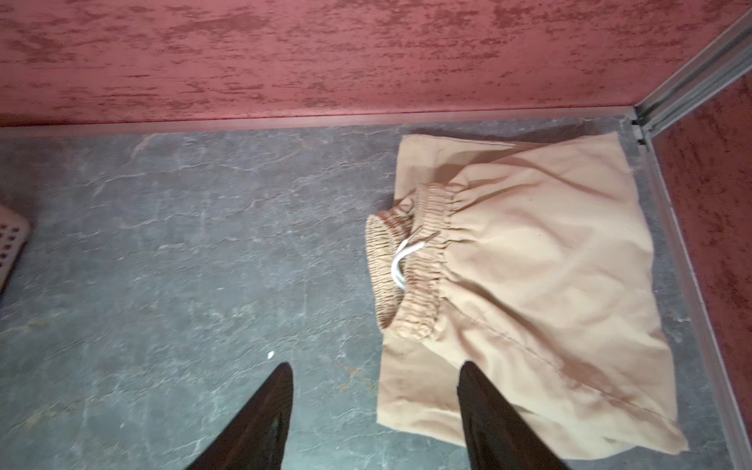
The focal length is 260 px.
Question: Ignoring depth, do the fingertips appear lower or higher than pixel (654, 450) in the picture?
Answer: Higher

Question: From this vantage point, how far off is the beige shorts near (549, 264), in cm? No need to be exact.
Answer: Around 26 centimeters

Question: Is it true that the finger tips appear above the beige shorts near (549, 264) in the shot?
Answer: No

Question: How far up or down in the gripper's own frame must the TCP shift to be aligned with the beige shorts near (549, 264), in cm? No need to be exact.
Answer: Down 6 centimeters

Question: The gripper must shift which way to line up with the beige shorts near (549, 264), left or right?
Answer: Right

